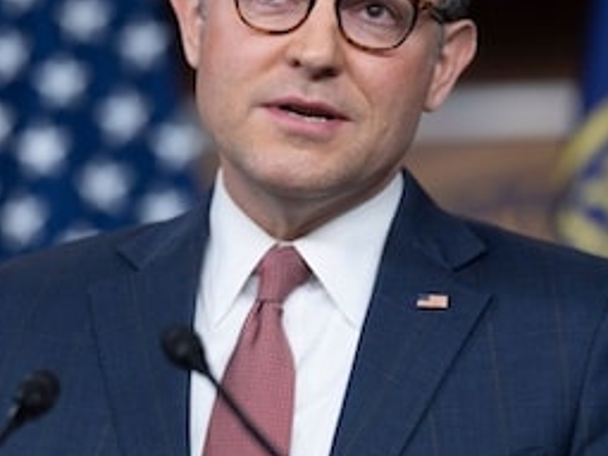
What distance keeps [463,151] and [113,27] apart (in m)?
1.40

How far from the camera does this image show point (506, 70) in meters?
9.54

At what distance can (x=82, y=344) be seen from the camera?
4132mm

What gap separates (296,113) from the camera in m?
3.99

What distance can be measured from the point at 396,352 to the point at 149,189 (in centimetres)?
422

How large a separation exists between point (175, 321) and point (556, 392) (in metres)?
0.37

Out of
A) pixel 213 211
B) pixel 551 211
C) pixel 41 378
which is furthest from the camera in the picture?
pixel 551 211

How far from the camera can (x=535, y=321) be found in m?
4.02

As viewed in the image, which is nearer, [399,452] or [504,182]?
[399,452]

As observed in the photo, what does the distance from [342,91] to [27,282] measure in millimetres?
404

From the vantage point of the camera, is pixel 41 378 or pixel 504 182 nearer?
pixel 41 378

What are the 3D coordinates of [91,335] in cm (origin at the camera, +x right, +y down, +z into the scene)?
(-18, 9, 414)

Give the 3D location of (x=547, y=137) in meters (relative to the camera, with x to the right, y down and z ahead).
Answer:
(0.48, -0.18, 9.43)

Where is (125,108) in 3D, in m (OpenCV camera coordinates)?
(-0.31, -0.20, 8.23)

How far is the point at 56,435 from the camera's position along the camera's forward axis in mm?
3999

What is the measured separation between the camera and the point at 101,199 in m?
8.20

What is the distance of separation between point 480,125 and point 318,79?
553 centimetres

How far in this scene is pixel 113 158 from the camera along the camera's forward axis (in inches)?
324

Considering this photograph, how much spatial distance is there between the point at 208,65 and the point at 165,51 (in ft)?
13.8

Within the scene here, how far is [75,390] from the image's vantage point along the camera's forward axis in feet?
13.3

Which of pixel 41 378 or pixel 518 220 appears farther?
pixel 518 220

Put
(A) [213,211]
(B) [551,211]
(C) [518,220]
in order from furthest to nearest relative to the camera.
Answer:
(C) [518,220], (B) [551,211], (A) [213,211]

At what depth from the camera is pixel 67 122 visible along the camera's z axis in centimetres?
826
